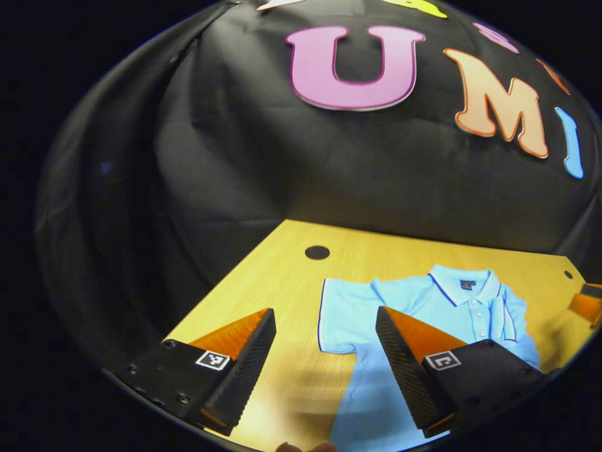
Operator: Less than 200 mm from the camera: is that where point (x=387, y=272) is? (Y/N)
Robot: N
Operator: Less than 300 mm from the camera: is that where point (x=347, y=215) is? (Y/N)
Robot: N
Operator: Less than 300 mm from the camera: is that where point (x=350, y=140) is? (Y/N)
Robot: N
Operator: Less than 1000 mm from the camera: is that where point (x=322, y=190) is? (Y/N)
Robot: Y
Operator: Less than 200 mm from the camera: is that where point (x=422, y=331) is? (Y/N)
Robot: Y
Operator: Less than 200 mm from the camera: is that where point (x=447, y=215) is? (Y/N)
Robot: N
